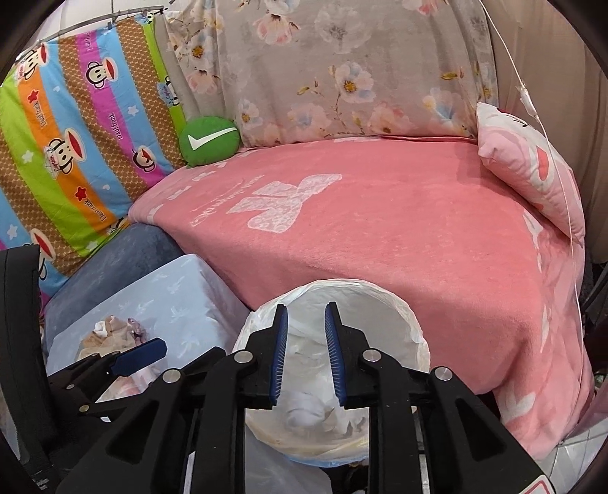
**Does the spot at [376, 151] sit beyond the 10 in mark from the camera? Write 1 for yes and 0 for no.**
1

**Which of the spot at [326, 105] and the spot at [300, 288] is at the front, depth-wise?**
That's the spot at [300, 288].

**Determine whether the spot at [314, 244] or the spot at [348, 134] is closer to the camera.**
It's the spot at [314, 244].

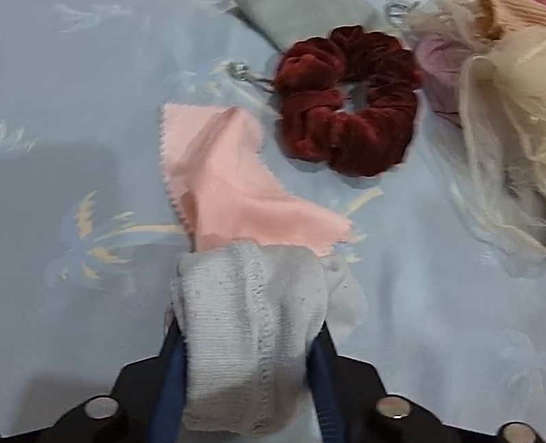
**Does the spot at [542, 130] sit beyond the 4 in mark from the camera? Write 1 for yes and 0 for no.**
1

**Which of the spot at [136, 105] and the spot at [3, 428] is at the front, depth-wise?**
That's the spot at [3, 428].

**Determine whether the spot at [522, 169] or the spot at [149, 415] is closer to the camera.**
It's the spot at [149, 415].

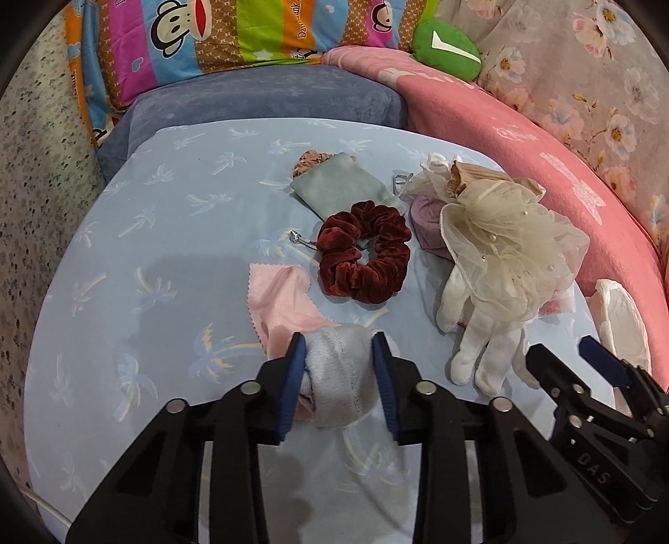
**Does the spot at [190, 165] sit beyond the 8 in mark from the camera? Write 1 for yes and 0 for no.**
1

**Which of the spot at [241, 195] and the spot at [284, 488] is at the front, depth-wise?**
That's the spot at [284, 488].

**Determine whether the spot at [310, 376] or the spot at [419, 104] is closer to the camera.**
It's the spot at [310, 376].

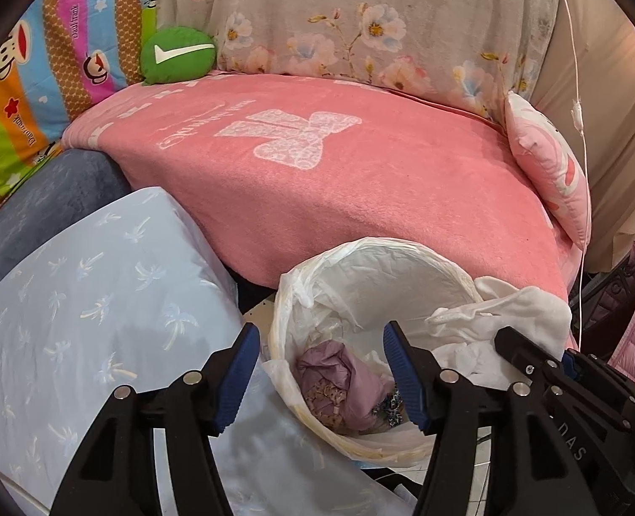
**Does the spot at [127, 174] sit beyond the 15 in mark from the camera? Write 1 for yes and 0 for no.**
1

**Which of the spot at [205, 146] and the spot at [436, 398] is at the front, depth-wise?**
That's the spot at [436, 398].

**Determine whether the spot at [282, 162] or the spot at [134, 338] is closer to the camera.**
It's the spot at [134, 338].

